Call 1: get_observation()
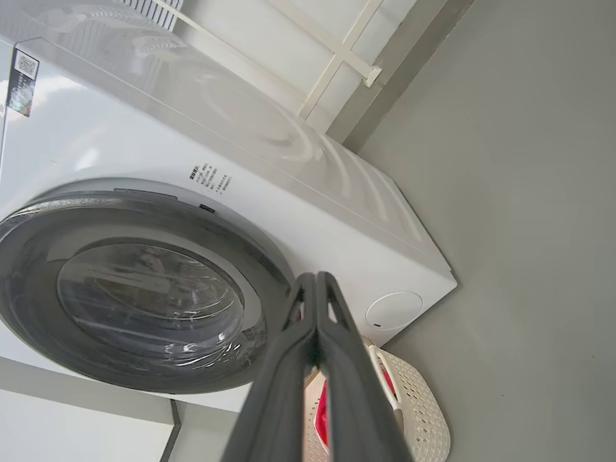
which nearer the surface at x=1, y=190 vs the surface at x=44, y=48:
the surface at x=44, y=48
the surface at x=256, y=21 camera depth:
108cm
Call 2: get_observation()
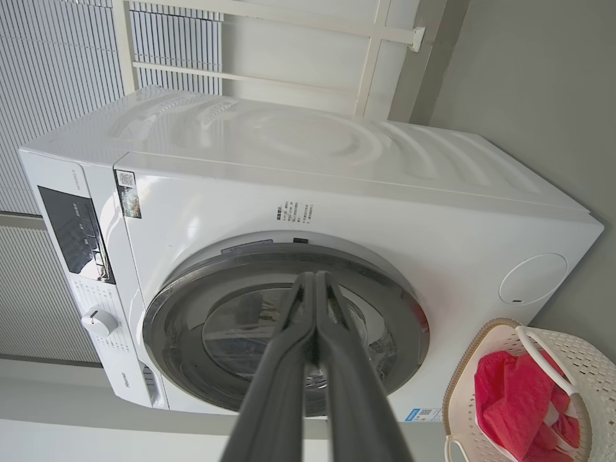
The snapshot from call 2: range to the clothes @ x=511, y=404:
44cm
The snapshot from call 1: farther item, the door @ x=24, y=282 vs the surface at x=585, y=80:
the surface at x=585, y=80
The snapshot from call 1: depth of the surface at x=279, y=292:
48cm
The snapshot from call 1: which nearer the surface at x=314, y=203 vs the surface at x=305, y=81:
the surface at x=314, y=203
